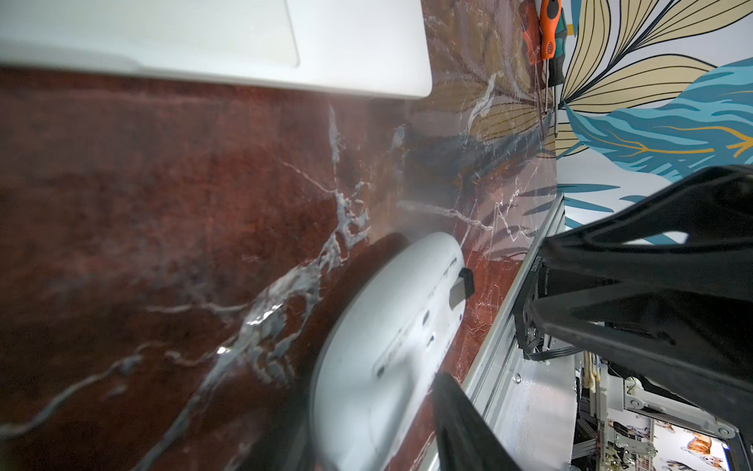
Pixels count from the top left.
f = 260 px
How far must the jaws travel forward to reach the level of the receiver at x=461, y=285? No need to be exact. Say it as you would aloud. Two inches
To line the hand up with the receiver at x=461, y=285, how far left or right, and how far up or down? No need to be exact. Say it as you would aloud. Right by two inches, then up by zero inches
